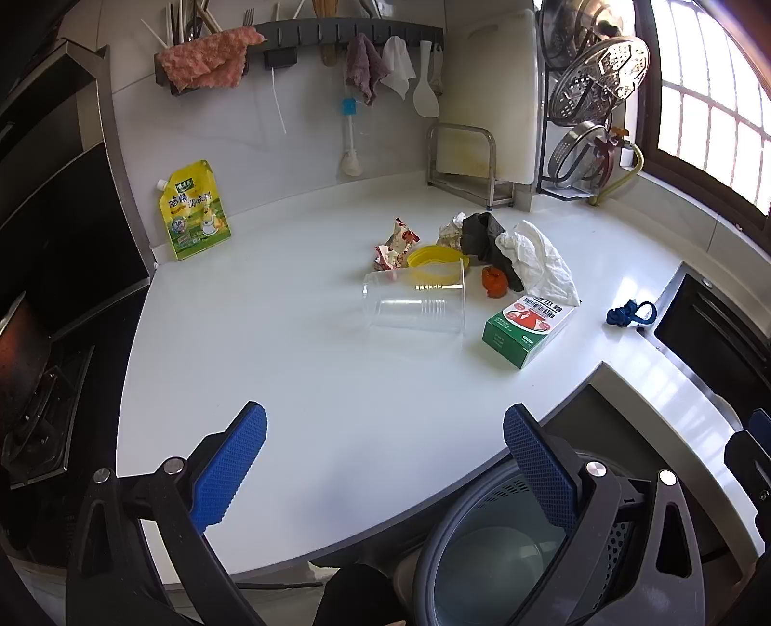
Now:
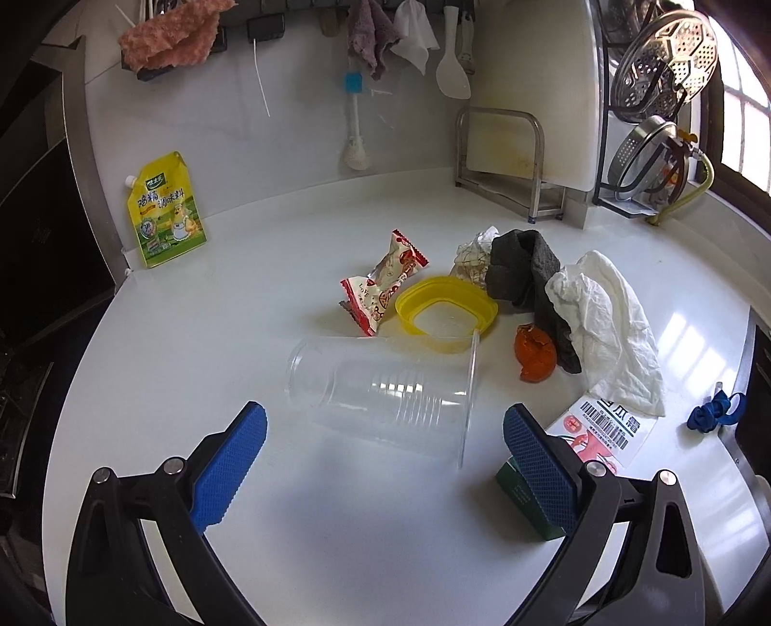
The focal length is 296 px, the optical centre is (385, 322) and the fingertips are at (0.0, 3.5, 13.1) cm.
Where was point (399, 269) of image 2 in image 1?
[403, 243]
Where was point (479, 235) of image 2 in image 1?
[453, 218]
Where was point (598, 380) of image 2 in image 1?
[531, 287]
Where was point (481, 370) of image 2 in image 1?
[464, 293]
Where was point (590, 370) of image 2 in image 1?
[526, 283]
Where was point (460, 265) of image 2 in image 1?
[443, 237]
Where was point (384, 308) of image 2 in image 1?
[400, 264]
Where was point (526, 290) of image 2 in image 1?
[486, 249]
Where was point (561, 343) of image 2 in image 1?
[509, 274]
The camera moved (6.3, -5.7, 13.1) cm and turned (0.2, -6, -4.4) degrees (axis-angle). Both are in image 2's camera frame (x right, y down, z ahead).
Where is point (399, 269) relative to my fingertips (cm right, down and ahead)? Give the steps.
Same point in image 1: (403, 243)
Lens distortion: small
Without the rotation = (403, 243) rotated by (-0.2, 6, 4.4) degrees = (440, 246)
Shift in x = 440 - 399 = 41 px
Pixels from centre = 440 - 385 = 55 px
Depth = (focal length * move right - pixels from centre * move ahead) / shift = (296 * 6.3 - 55 * 13.1) / 41 = (1864.8 - 720.5) / 41 = 1144.3 / 41 = 27.9 cm
Right of the camera = (x - centre x) * depth / focal length = (399 - 385) * 27.9 / 296 = 1.3 cm
Down from the camera = (y - centre y) * depth / focal length = (269 - 322) * 27.9 / 296 = -5.0 cm
From the fingertips = (right, down, depth) - fingertips = (1.3, -5.0, 27.9) - (0.0, 3.5, 13.1) = (1.3, -8.5, 14.8) cm
Would the fingertips close on that exact spot? no
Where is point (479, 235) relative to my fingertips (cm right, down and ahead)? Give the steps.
Same point in image 1: (453, 218)
Lens distortion: too large to triangulate
Depth ≈ 23.7 cm
Right of the camera ≈ 8.0 cm
Down from the camera ≈ -7.4 cm
From the fingertips = (right, down, depth) - fingertips = (8.0, -7.4, 23.7) - (0.0, 3.5, 13.1) = (8.0, -10.9, 10.6) cm
Would the fingertips close on that exact spot? no
